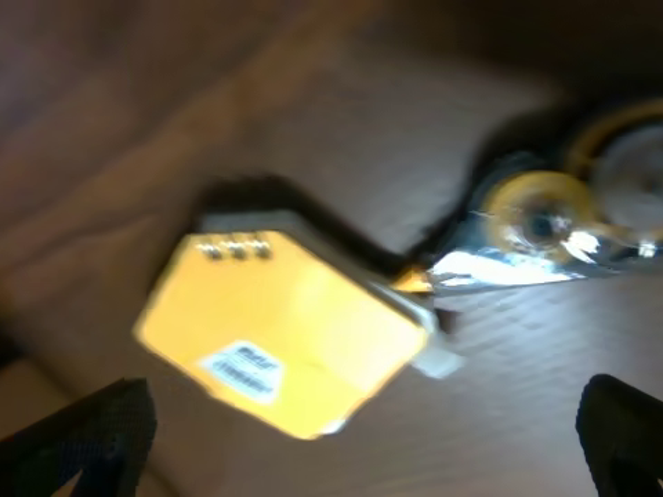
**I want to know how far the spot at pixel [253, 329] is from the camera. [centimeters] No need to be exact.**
Maybe 15 cm.

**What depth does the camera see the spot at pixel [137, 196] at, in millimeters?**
Close to 161 mm.

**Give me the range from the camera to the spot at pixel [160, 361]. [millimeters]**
That's 202 mm.

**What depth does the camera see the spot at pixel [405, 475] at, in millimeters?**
Maybe 200 mm.

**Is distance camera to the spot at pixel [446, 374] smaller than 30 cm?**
Yep

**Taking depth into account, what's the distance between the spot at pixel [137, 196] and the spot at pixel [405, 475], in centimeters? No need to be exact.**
Around 16 cm.

